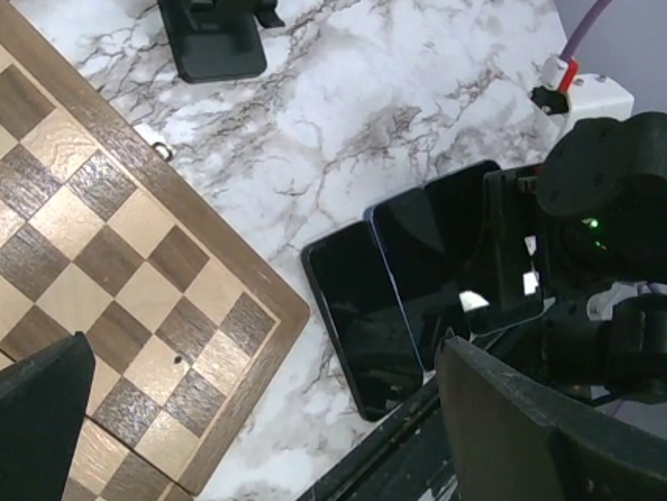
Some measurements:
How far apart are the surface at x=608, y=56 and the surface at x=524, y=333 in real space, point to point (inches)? 14.7 inches
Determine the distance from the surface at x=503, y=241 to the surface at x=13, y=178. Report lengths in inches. 12.5 inches
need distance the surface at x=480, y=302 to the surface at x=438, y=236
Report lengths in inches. 3.1 inches
